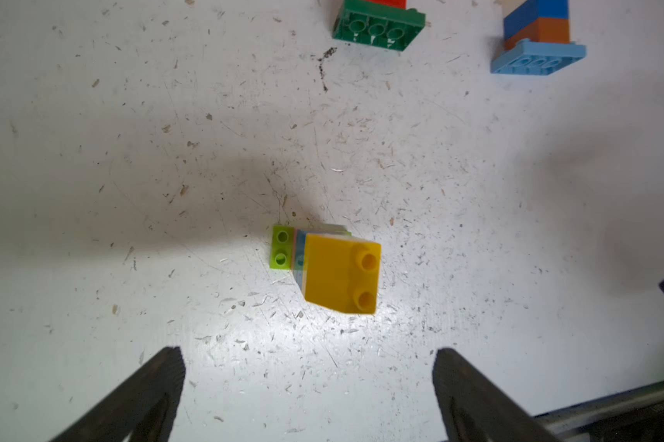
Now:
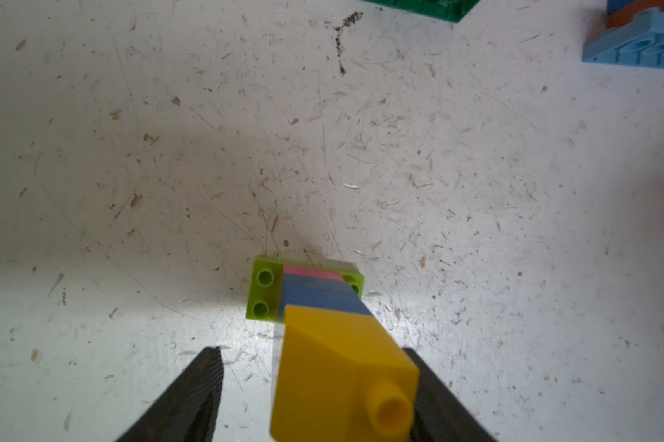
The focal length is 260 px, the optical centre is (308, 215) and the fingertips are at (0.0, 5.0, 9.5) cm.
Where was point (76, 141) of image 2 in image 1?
[138, 150]
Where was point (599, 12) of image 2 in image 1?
[499, 38]
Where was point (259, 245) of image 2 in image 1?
[274, 217]
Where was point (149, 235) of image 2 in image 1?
[194, 214]
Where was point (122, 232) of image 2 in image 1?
[175, 213]
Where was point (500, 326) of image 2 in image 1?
[450, 264]
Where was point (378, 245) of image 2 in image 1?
[359, 211]
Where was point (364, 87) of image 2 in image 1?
[341, 99]
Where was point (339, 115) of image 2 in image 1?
[325, 120]
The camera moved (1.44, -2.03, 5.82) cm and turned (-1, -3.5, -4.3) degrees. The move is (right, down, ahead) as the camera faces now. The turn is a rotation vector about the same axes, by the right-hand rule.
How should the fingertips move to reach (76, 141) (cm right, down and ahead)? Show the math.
Same point in image 1: (138, 150)
Lens distortion: small
Corrected for the turn = (138, 150) rotated by (1, 3.5, 4.3) degrees = (164, 136)
Disparity in x = 164 - 76 = 88 px
Pixels from centre = 164 - 308 = -144 px
Depth = (focal length × move right - pixels from centre × move ahead) / disparity = (260 × 1.44 - (-144) × 5.82) / 88 = (374.4 - (-838.08)) / 88 = 1212.48 / 88 = 13.8 cm
Right of the camera ≈ -12.4 cm
Down from the camera ≈ -3.7 cm
Offset = (right, down, depth) - fingertips = (-12.4, -3.7, 13.8) - (0.0, 5.0, 9.5) = (-12.4, -8.7, 4.3) cm
Would closing now pinch that exact spot? no
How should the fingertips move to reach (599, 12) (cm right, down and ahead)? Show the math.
Same point in image 1: (499, 38)
Lens distortion: small
Corrected for the turn = (499, 38) rotated by (1, 3.5, 4.3) degrees = (541, 38)
Disparity in x = 541 - 599 = -58 px
Pixels from centre = 541 - 308 = 233 px
Depth = (focal length × move right - pixels from centre × move ahead) / disparity = (260 × 1.44 - 233 × 5.82) / (-58) = (374.4 - 1356.06) / (-58) = -981.66 / (-58) = 16.9 cm
Right of the camera ≈ 19.0 cm
Down from the camera ≈ -12.5 cm
Offset = (right, down, depth) - fingertips = (19.0, -12.5, 16.9) - (0.0, 5.0, 9.5) = (19.0, -17.5, 7.4) cm
Would closing now pinch that exact spot? no
